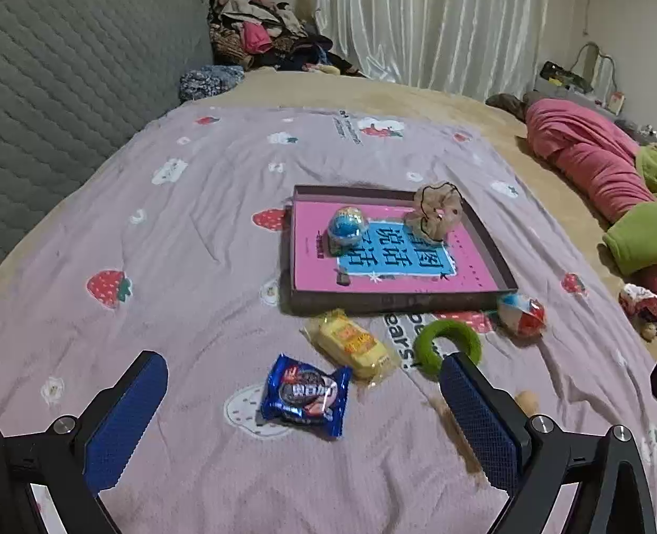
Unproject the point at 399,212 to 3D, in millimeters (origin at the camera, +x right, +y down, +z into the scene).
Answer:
(121, -92, 542)

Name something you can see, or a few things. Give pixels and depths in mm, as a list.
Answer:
- blue cookie packet (305, 395): 271 mm
- yellow snack pack (350, 342): 320 mm
- dark tray (397, 306): 385 mm
- blue foil egg (347, 224): 433 mm
- brown scrunchie (439, 215): 488 mm
- red-and-blue egg (521, 315): 349 mm

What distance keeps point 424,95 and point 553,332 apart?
133.5cm

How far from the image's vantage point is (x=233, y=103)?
0.980 metres

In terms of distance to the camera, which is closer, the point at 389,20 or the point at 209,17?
the point at 209,17

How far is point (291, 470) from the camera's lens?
23.3 cm

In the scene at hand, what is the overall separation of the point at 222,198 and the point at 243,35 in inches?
58.65

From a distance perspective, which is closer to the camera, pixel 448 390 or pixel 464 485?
pixel 448 390

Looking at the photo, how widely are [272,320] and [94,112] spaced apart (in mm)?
706

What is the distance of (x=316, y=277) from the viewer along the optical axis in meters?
0.414

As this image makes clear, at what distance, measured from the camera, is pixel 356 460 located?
24.6 cm

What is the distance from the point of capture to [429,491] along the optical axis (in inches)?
8.69

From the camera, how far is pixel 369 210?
0.537 m

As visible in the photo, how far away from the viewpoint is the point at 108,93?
0.627 meters

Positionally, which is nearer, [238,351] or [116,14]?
[238,351]

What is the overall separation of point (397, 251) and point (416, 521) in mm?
353

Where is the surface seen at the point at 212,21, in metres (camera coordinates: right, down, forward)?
(-0.632, -1.397, 1.383)

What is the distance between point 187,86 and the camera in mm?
1046
